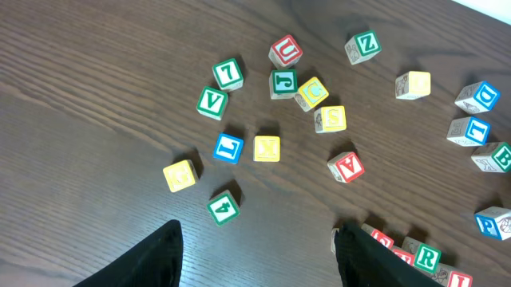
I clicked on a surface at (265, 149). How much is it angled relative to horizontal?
3°
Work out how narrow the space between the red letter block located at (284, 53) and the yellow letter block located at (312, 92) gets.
3 cm
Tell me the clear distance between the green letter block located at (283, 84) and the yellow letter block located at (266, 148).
5 cm
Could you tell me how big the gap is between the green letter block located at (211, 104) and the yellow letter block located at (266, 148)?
5 cm
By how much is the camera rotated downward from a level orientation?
85°
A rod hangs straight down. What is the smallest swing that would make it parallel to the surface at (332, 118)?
84°
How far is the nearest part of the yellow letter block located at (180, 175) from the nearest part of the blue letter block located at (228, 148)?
3 cm
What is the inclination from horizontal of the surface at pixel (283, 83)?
2°
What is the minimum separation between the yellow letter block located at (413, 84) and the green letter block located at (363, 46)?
5 cm
